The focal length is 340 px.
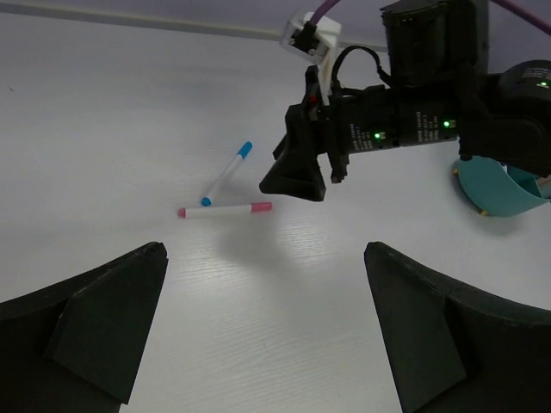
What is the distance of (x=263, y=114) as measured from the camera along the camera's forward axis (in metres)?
0.531

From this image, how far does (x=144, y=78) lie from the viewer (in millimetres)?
483

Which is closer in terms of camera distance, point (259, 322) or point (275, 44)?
point (259, 322)

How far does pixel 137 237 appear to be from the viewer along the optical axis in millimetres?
383

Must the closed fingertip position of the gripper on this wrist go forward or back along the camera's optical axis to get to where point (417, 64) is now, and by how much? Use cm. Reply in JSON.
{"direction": "forward", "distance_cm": 10.9}

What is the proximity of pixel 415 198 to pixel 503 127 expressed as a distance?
32.7 cm

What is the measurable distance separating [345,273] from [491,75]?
0.278m

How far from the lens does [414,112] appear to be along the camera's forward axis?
0.285 metres

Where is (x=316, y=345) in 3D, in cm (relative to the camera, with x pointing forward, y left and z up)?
(39.9, -4.6, -16.0)

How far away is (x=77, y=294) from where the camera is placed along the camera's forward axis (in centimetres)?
8.8

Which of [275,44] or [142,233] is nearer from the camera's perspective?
[142,233]

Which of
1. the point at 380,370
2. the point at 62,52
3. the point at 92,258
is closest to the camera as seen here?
the point at 92,258

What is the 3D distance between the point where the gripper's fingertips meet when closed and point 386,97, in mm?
211

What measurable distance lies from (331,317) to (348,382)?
0.249 ft

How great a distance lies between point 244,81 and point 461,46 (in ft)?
1.214

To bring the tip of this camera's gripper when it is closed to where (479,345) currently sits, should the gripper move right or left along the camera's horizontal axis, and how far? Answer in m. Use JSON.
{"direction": "right", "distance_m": 0.046}

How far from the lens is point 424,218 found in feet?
1.799

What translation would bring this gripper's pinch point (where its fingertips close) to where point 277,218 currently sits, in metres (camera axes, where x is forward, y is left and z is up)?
(0.306, -0.006, 0.006)

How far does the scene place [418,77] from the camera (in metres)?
0.265

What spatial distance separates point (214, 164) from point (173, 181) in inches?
2.43

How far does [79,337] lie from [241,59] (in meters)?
0.560

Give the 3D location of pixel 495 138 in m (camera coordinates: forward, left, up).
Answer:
(0.251, -0.164, 0.055)

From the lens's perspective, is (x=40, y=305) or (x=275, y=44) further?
(x=275, y=44)

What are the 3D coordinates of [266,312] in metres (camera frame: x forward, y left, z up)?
(0.396, 0.013, -0.119)

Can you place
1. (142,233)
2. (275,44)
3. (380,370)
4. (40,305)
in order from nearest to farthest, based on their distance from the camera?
(40,305) → (142,233) → (380,370) → (275,44)

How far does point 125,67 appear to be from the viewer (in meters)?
0.481

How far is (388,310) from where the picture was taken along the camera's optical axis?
0.399 ft
